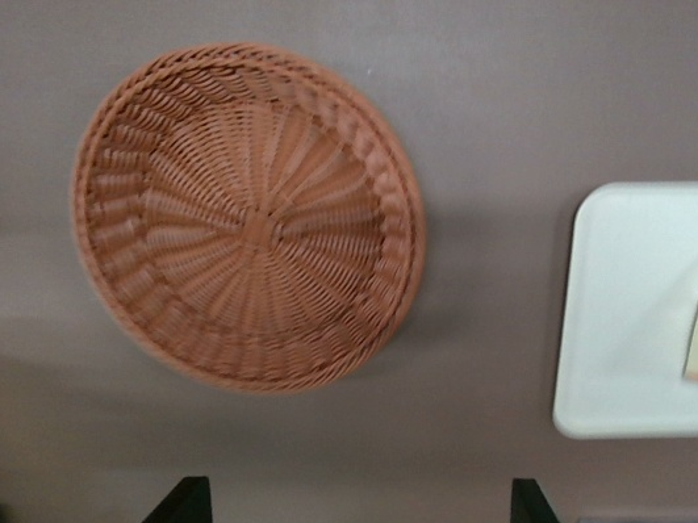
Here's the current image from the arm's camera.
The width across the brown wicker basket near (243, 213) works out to 286 millimeters.
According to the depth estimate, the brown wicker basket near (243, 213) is 460 millimeters from the camera.
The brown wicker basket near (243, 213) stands 59 millimeters high.
